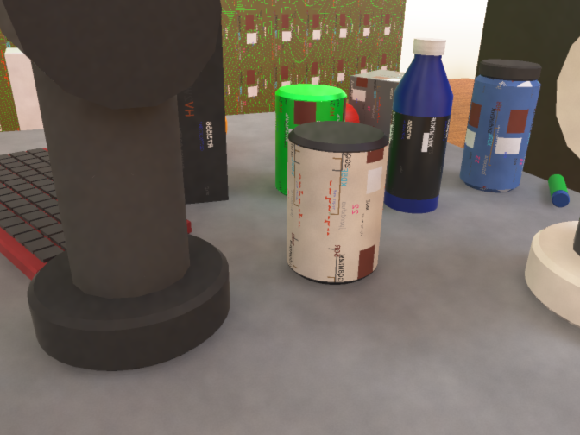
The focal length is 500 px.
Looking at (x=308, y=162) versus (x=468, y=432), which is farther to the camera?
(x=308, y=162)

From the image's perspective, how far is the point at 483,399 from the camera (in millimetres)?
271

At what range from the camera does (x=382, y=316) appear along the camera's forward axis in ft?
1.12

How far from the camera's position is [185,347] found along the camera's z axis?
0.986 feet

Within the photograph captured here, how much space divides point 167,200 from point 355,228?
0.443ft

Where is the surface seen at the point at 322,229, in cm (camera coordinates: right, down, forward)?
(2.3, 0.8, 35.7)

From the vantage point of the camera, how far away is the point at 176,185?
298 millimetres

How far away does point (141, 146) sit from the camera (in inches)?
10.61

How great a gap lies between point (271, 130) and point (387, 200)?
1.081ft

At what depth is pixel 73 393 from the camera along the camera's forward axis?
278 mm

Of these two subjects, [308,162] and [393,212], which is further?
[393,212]

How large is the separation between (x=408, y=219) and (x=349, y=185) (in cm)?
16.8

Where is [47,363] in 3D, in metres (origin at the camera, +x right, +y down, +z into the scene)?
(-0.140, 0.085, 0.299)

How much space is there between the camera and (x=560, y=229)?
0.39m

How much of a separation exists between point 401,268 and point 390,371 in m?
0.12

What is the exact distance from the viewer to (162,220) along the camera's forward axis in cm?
29.3
